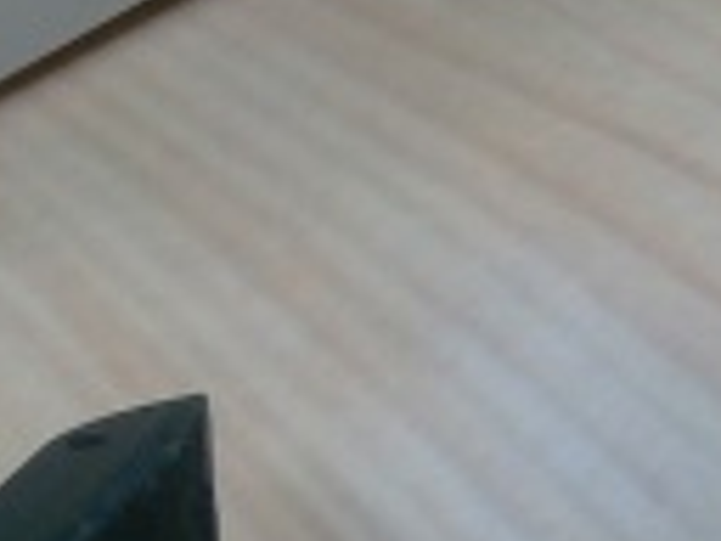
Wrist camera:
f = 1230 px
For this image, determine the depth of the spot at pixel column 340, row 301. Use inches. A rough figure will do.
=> 6
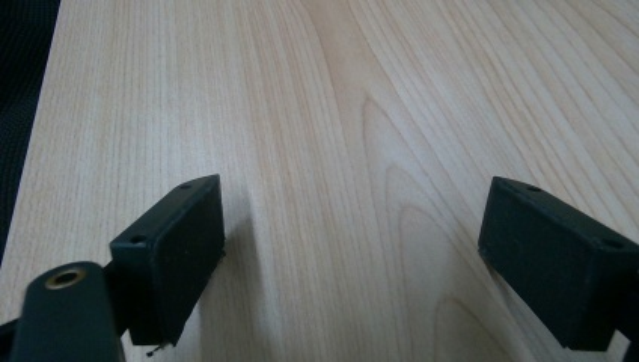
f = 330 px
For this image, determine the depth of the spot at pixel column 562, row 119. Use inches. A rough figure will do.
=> 5
